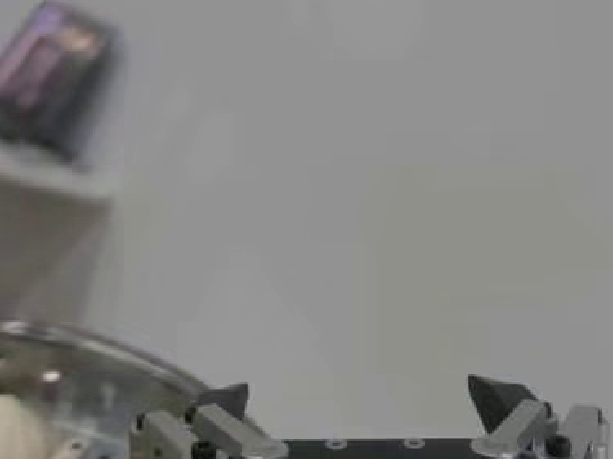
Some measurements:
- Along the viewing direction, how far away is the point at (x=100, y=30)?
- 105.0 centimeters
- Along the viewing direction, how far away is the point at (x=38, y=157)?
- 92.8 centimeters
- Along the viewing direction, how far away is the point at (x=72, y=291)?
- 95.7 centimeters
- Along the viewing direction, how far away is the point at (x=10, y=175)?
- 81.4 centimeters
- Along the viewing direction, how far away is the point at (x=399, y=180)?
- 61.2 centimeters
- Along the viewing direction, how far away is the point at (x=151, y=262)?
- 84.7 centimeters
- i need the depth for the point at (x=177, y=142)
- 87.3 centimeters
